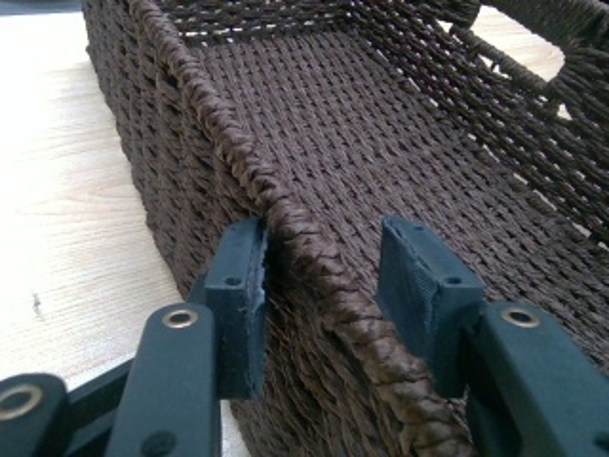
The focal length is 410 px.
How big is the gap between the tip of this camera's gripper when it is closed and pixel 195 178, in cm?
6.1

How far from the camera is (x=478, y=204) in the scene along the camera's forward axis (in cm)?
27.1

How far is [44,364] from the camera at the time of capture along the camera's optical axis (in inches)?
6.62

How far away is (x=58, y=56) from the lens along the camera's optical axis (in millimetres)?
317

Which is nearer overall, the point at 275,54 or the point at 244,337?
the point at 244,337

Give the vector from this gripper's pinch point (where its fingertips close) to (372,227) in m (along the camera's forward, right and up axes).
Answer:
(0.128, 0.035, 0.007)

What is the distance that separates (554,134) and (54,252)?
310mm

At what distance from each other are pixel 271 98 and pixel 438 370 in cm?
25.9

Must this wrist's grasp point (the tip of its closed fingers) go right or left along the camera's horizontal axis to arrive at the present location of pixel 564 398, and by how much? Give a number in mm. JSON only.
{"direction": "right", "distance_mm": 30}

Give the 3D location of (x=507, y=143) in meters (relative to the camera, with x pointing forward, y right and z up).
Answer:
(0.299, 0.142, 0.060)

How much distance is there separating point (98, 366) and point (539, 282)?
0.232 m

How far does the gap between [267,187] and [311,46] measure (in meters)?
0.302

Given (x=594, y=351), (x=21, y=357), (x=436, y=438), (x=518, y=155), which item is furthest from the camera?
(x=518, y=155)

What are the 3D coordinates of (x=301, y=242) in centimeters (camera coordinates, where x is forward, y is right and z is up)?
(8.5, -0.1, -0.3)

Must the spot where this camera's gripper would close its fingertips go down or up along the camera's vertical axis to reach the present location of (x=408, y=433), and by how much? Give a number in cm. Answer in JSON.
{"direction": "down", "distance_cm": 2.6}

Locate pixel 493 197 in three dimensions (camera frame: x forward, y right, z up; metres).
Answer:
(0.279, 0.124, 0.021)

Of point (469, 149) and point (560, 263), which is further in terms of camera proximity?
point (469, 149)

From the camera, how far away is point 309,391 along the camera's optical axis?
0.301ft

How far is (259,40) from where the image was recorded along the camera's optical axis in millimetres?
346

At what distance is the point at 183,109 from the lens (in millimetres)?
140

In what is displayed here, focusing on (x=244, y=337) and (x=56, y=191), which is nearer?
(x=244, y=337)

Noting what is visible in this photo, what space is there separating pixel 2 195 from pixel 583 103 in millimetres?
349

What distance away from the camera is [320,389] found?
87 mm

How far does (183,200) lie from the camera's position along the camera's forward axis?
167 mm

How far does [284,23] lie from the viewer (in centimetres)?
35.3

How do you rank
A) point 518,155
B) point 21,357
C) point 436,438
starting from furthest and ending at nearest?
1. point 518,155
2. point 21,357
3. point 436,438

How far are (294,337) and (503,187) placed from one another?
24.2cm
